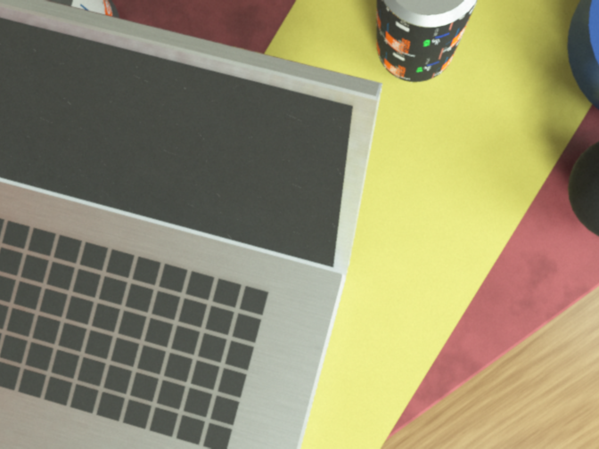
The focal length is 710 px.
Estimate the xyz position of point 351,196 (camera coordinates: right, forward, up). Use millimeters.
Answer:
(26, 351, 14)

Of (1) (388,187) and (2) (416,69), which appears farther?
(1) (388,187)

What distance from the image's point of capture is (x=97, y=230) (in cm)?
48.6

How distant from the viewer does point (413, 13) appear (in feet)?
1.131

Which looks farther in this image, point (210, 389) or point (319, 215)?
point (210, 389)

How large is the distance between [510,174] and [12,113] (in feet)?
1.009

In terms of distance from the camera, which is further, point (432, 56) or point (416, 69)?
point (416, 69)

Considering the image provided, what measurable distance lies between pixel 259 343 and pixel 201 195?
0.120 meters

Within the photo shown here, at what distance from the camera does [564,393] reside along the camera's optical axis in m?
1.255

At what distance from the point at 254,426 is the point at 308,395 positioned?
0.042 meters

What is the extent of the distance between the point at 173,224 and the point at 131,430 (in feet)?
0.467

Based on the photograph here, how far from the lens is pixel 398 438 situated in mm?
1285

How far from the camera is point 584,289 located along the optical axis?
46.3 centimetres

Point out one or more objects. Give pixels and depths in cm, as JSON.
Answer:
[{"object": "laptop", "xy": [127, 231], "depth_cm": 48.4}]

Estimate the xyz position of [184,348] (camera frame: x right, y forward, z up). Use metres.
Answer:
(-0.077, 0.477, -0.083)

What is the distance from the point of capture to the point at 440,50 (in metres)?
0.398

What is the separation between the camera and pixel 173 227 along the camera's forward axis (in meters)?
0.479

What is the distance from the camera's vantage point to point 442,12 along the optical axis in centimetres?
34.3
